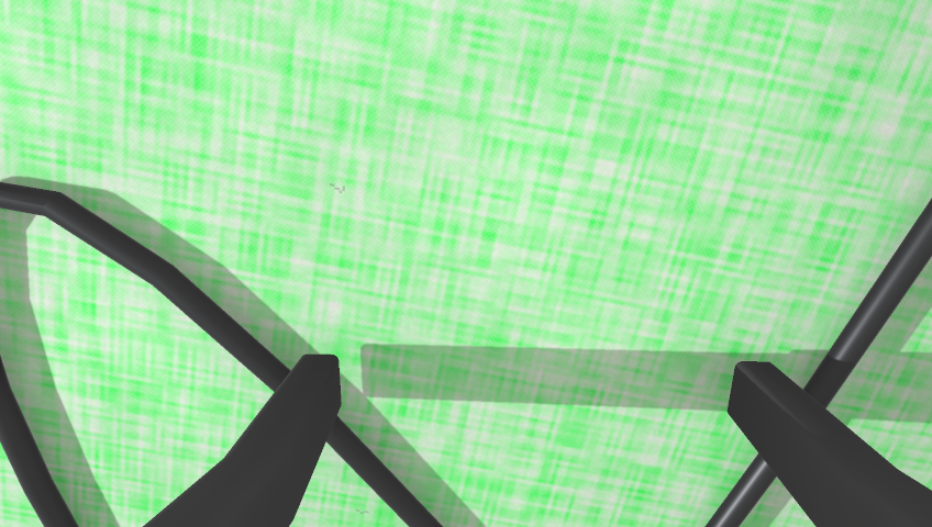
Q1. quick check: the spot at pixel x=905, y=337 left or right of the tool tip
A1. It's right for the spot at pixel x=905, y=337.

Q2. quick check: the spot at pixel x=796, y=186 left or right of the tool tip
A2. It's right for the spot at pixel x=796, y=186.

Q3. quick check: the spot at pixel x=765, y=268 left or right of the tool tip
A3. It's right for the spot at pixel x=765, y=268.

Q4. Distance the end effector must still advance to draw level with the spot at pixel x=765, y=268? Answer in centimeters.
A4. The spot at pixel x=765, y=268: 0.5cm.

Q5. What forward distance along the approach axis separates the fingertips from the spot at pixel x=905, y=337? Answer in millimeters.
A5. Estimated 5mm.

